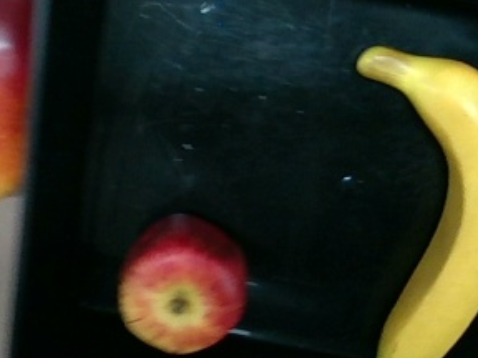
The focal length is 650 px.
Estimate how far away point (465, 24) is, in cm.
33.5
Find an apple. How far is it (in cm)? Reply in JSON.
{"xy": [181, 284], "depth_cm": 32.8}
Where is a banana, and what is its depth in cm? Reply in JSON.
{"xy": [457, 209], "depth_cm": 34.2}
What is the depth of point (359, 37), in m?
0.342
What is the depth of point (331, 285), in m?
0.391
